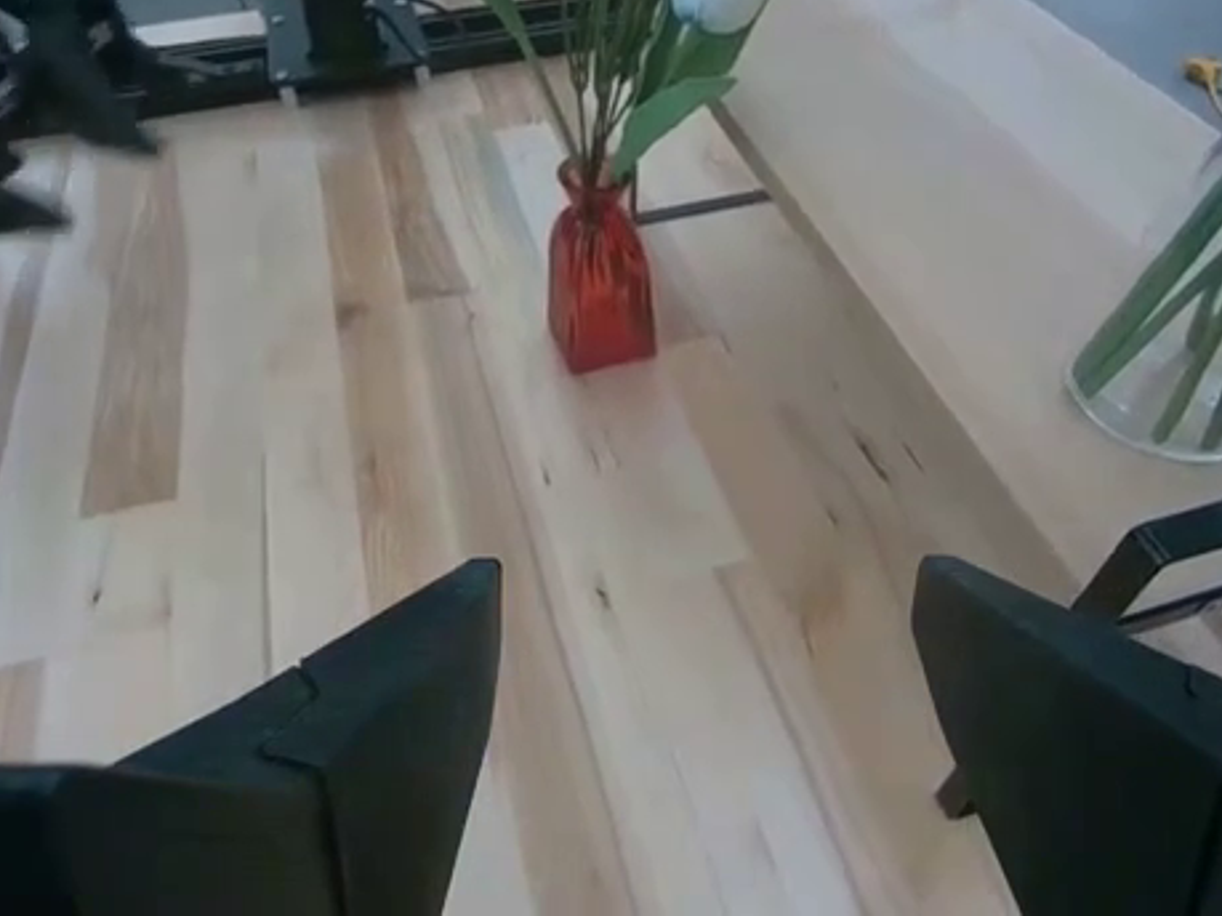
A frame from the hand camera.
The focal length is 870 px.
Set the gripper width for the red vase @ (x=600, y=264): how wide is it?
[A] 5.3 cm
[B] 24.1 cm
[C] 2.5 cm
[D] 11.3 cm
[A] 5.3 cm
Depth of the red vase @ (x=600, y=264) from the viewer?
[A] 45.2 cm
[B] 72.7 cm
[A] 45.2 cm
